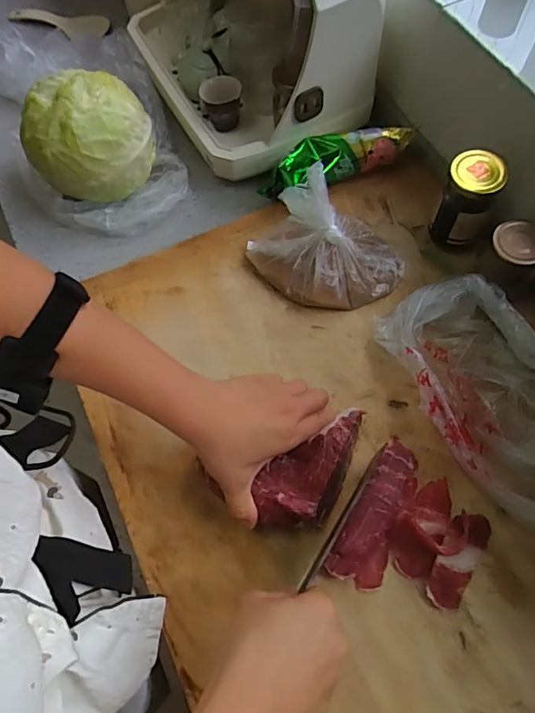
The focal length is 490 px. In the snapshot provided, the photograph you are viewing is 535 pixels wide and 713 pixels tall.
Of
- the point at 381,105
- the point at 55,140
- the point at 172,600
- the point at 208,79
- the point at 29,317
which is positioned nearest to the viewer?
the point at 29,317

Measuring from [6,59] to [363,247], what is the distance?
1.970 feet

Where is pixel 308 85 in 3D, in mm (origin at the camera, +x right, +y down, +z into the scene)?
(49, -326, 588)

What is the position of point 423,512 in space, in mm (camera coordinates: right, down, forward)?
(152, 152, 476)

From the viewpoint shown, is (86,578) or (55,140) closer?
(86,578)

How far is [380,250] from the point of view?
23.26 inches

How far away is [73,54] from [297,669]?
815mm

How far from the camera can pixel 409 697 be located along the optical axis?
1.373ft

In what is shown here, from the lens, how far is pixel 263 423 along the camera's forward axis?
422 mm

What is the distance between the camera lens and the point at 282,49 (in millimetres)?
615

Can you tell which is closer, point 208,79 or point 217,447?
point 217,447

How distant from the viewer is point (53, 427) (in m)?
0.46

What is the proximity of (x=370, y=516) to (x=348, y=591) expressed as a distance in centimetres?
7.2

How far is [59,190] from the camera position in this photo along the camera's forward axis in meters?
0.64

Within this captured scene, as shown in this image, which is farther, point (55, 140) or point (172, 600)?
point (55, 140)

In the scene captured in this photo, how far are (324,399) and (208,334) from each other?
0.534 ft

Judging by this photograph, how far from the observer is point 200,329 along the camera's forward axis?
558mm

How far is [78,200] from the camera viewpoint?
25.54 inches

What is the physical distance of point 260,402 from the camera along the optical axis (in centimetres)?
42.5

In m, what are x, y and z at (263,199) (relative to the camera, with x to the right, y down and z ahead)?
(-0.006, -0.214, 0.667)

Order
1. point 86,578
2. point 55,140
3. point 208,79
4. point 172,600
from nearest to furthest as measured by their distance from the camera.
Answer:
point 86,578 → point 172,600 → point 55,140 → point 208,79

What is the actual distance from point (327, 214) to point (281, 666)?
0.45m

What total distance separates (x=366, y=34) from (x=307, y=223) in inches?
8.58
